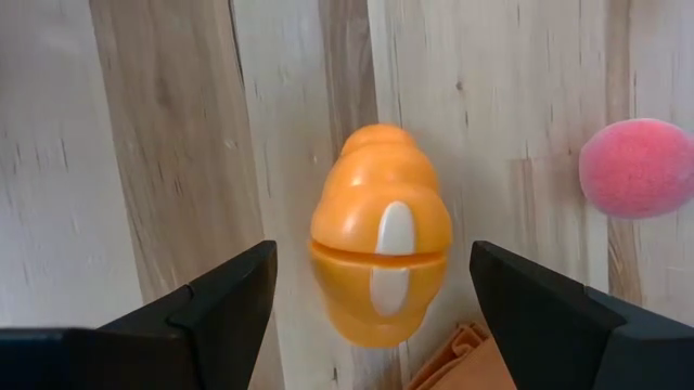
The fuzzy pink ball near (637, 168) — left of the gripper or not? No
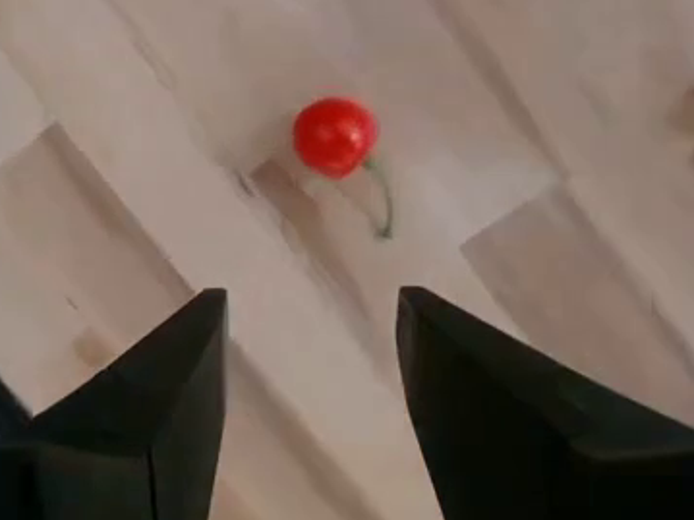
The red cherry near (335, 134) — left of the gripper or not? No
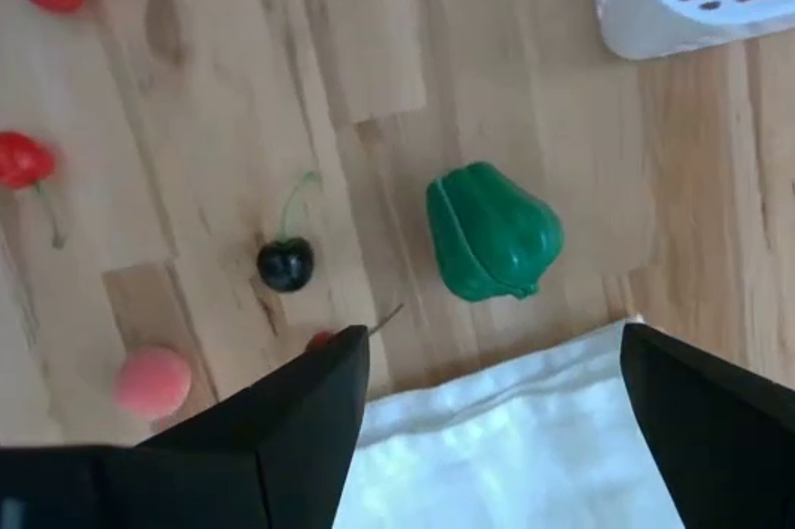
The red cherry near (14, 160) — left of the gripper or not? Yes
